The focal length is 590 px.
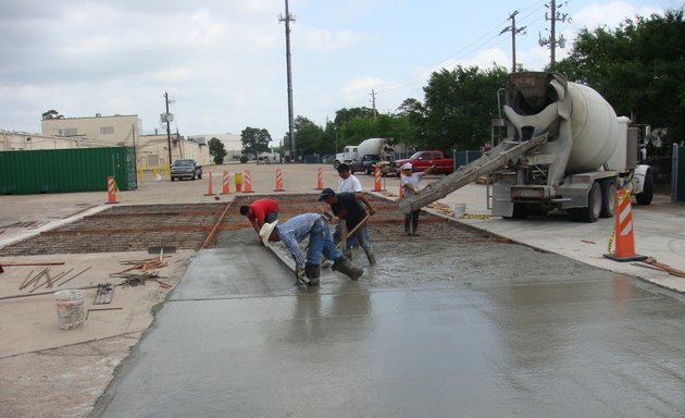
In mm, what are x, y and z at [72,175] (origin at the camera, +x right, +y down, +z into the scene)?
(-14667, -1800, 32094)

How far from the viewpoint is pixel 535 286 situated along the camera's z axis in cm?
816

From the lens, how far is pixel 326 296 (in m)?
7.81

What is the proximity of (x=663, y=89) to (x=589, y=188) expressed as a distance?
10.4 m

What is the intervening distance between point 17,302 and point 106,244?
17.2 feet

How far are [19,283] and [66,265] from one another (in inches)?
59.3

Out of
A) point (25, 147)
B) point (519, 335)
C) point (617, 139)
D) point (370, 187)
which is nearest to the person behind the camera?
point (519, 335)

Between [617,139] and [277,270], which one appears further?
[617,139]

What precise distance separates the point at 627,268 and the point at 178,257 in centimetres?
779

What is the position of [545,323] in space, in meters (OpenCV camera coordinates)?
(2.18, 1.23, 6.35)

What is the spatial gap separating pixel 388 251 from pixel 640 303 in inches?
198

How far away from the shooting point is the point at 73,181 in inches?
1262

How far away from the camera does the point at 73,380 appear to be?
4957mm

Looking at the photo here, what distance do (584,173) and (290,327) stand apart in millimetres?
11439

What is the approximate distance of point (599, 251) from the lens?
1076cm

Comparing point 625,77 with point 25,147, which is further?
point 25,147

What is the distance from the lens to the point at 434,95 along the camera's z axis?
141 feet

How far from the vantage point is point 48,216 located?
19812 millimetres

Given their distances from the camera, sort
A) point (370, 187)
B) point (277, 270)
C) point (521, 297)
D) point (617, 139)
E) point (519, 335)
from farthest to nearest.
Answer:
point (370, 187) > point (617, 139) > point (277, 270) > point (521, 297) > point (519, 335)

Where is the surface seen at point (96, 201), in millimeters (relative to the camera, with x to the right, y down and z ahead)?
(-10524, -302, 25266)

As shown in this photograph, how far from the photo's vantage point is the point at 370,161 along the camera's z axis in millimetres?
46281

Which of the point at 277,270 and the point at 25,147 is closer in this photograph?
the point at 277,270

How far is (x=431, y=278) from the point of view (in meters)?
8.86
